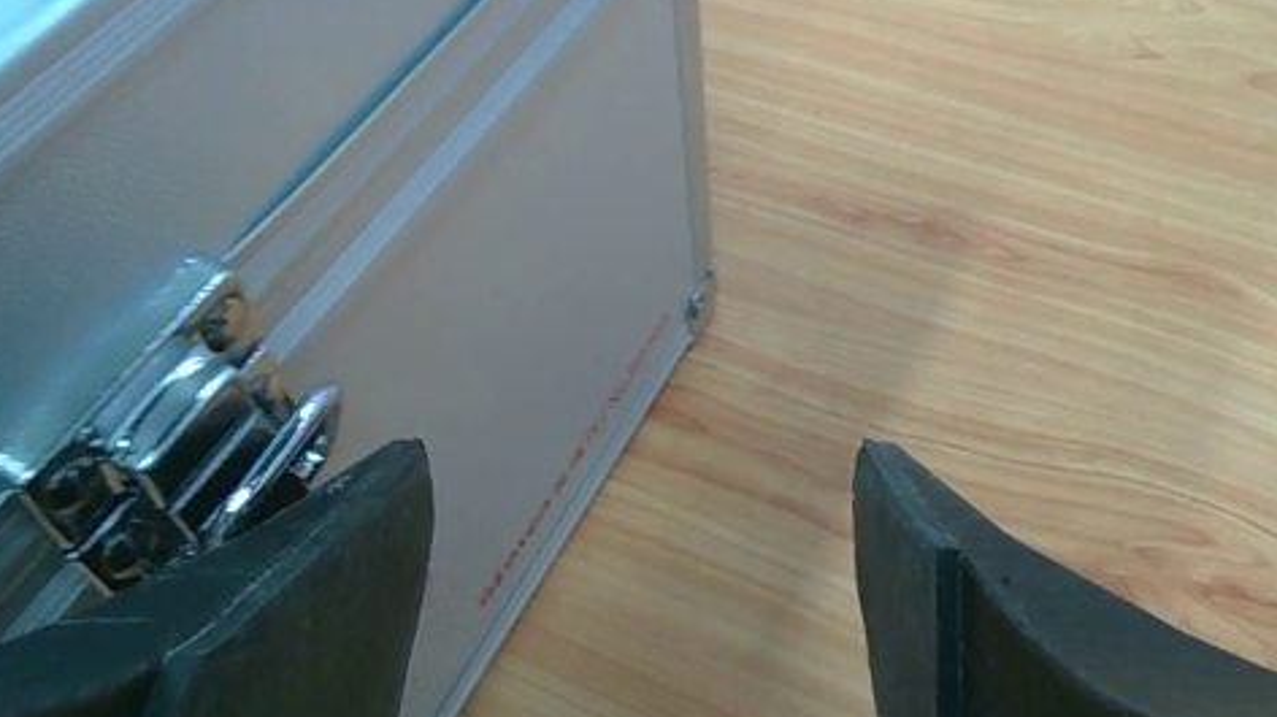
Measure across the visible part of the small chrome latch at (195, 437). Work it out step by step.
True size ≈ 2.8 cm
Opposite edges: (64, 551), (275, 369)
Size in the image = sqrt((275 - 64)^2 + (551 - 369)^2) = 279 px
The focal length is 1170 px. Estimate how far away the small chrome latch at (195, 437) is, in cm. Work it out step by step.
Distance from the camera = focal length * true size / size in the image = 1170 * 2.8 / 279 = 11.7 cm
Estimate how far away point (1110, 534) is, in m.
0.24
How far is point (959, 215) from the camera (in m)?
0.29
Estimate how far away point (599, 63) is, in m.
0.18
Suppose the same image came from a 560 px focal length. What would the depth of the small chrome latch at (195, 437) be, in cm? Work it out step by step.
Distance from the camera = focal length * true size / size in the image = 560 * 2.8 / 279 = 5.6 cm
